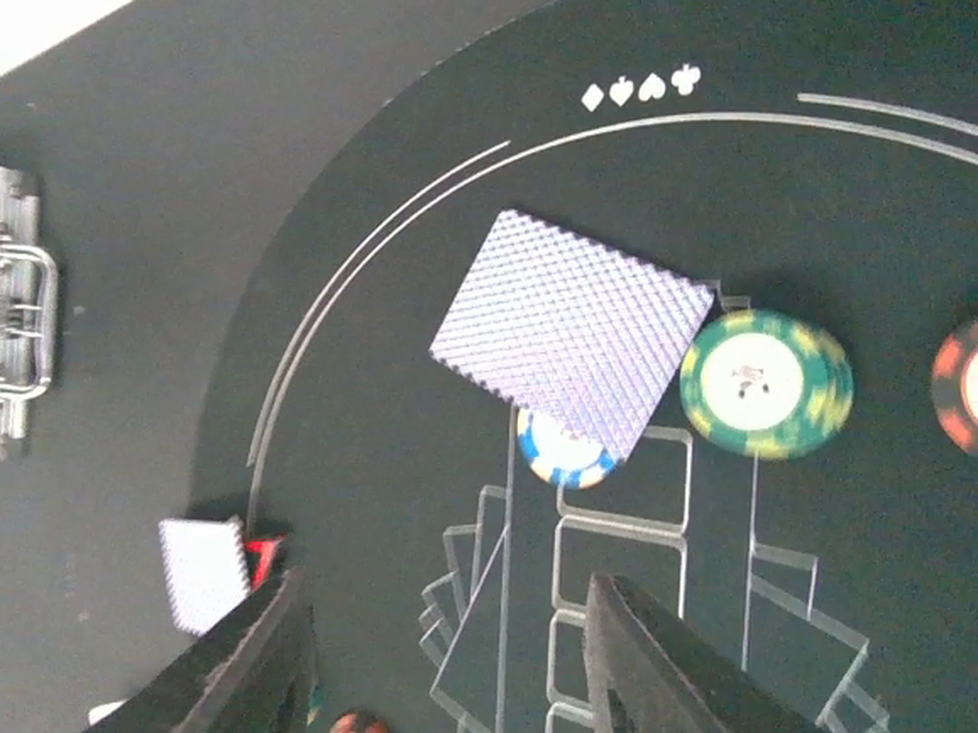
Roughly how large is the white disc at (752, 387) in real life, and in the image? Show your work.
Physical size ≈ 2.8 cm
Edges: (752, 332), (752, 430)
Size in the image = 430 - 332 = 98 px
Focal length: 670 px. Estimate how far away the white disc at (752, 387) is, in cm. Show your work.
Depth = focal length * physical size / size in the image = 670 * 2.8 / 98 = 19.1 cm
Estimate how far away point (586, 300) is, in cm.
23.4
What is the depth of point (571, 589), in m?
0.243
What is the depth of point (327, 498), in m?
0.311
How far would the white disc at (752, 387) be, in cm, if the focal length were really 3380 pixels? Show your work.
Depth = focal length * physical size / size in the image = 3380 * 2.8 / 98 = 96.6 cm
